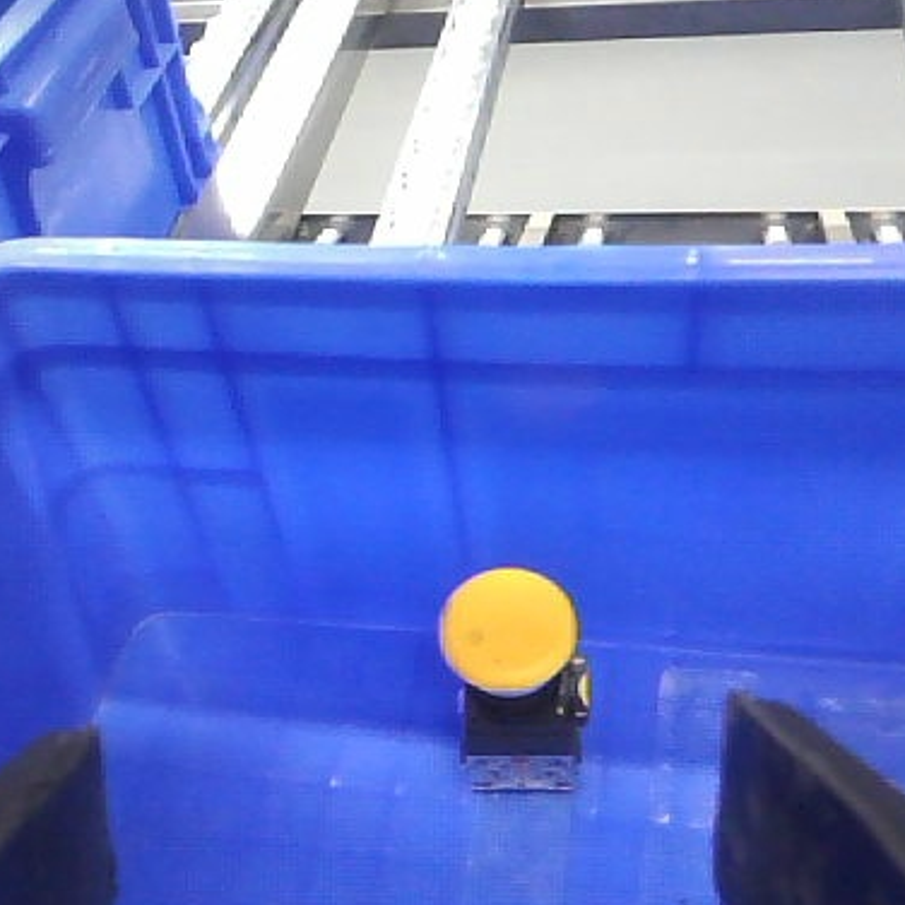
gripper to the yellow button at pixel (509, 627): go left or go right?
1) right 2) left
1) right
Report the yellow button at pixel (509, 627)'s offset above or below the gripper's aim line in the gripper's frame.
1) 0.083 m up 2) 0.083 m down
2) 0.083 m down
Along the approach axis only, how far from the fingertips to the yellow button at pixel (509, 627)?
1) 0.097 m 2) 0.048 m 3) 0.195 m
3) 0.195 m
